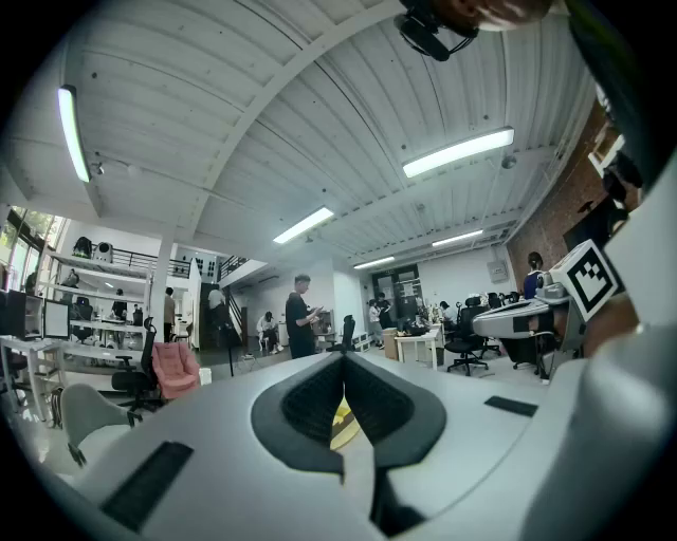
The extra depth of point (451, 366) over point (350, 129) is 0.9m.
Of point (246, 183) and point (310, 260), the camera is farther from point (310, 260).
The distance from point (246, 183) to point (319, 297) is 3.3m.
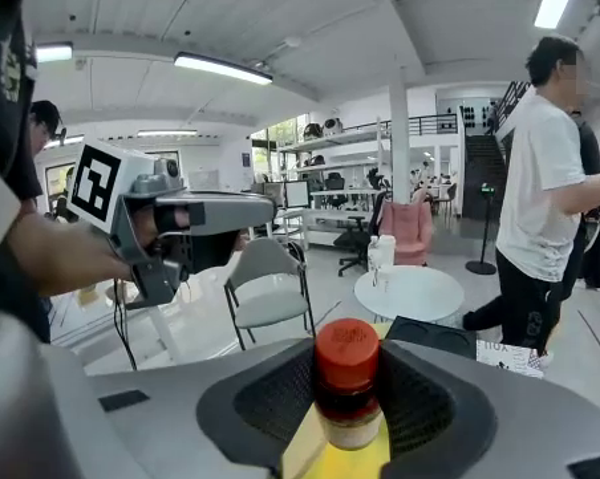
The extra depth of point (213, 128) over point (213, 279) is 1.8m.
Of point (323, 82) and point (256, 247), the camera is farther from point (323, 82).
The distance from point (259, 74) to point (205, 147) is 4.3m.
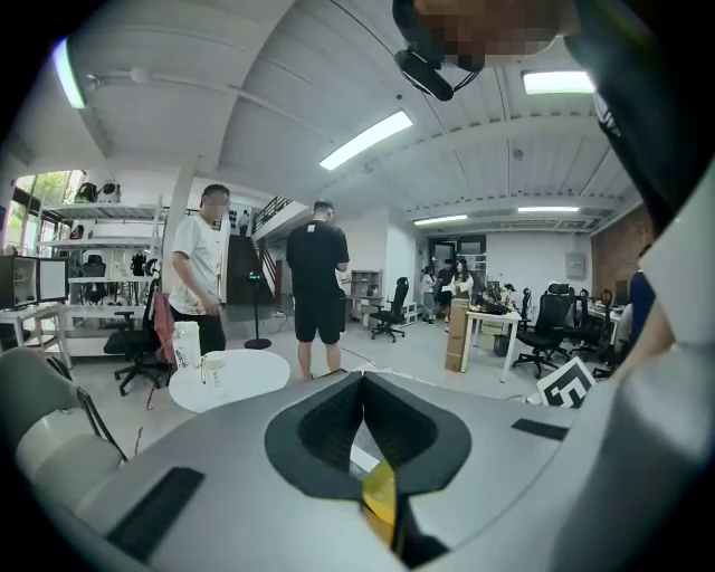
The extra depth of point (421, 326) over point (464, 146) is 2.4m.
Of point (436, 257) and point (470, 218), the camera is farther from point (436, 257).
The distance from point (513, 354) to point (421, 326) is 2.0m.
